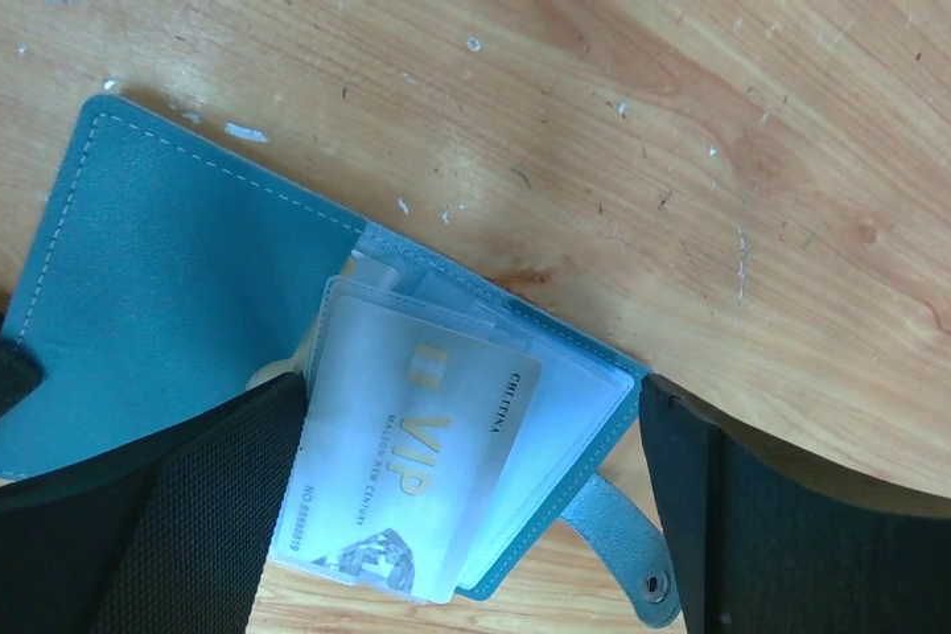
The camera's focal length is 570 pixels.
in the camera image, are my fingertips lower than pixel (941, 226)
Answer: Yes
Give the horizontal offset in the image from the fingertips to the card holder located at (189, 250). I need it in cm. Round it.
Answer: 6cm to the left
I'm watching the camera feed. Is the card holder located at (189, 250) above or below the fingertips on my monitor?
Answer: Above
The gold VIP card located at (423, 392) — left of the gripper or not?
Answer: Yes
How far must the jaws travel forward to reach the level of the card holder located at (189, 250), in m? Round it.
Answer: 0.01m
